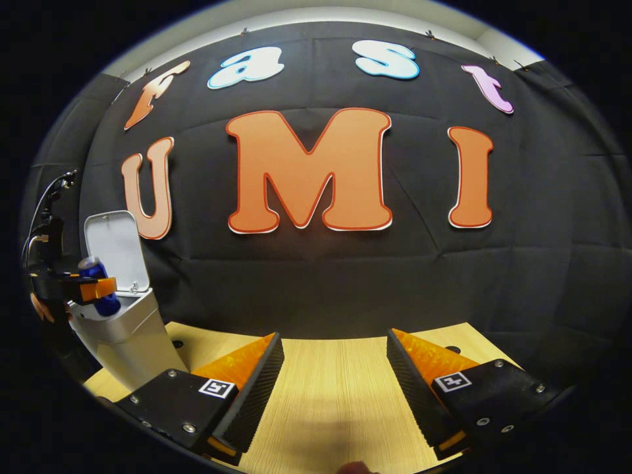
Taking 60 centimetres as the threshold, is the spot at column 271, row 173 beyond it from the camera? nope
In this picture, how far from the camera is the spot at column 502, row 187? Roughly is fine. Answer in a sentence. The z-distance from the camera to the spot at column 502, row 187 is 37 centimetres.
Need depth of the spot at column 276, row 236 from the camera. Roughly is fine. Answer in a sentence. Judging by eye, the spot at column 276, row 236 is 45 centimetres from the camera.
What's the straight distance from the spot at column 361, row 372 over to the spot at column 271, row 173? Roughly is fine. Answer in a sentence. The vector from the spot at column 361, row 372 to the spot at column 271, row 173 has a length of 55 centimetres.
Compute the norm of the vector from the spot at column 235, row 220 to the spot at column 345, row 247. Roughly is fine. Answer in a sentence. The estimated distance from the spot at column 345, row 247 to the spot at column 235, row 220 is 25 centimetres.
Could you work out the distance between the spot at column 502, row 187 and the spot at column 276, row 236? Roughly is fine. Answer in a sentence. The straight-line distance between the spot at column 502, row 187 and the spot at column 276, row 236 is 60 centimetres.
